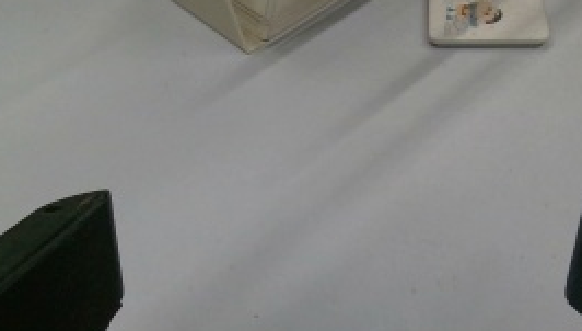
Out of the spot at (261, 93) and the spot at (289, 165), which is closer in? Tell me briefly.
That would be the spot at (289, 165).

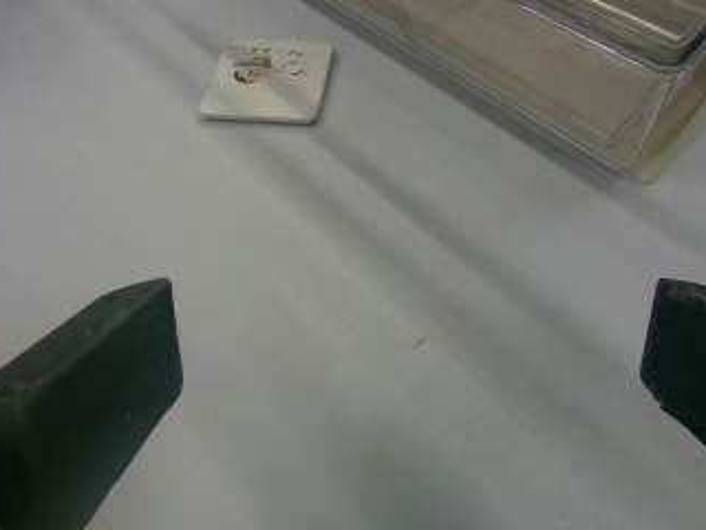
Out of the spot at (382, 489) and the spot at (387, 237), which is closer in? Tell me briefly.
That would be the spot at (382, 489).

